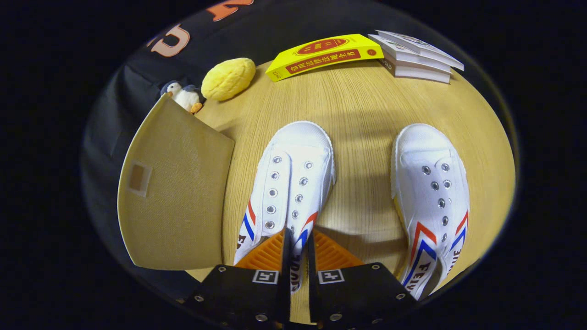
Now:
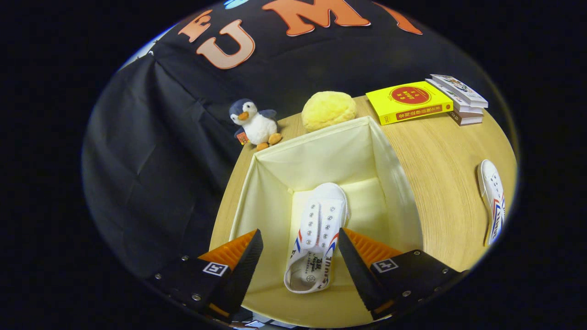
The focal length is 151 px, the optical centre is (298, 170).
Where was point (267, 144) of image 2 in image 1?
[189, 114]
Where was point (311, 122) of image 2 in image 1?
[203, 91]
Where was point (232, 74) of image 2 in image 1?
[174, 57]
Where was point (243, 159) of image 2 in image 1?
hidden
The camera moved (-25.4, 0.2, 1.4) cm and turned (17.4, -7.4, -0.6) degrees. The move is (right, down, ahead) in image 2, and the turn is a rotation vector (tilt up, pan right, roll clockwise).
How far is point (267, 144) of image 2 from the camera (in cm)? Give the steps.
Match in image 1: (189, 114)
Lens distortion: too large to triangulate
Estimated depth ≈ 53.9 cm
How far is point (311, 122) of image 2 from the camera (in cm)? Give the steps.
Match in image 1: (203, 91)
Lens distortion: too large to triangulate
Estimated depth ≈ 39.2 cm
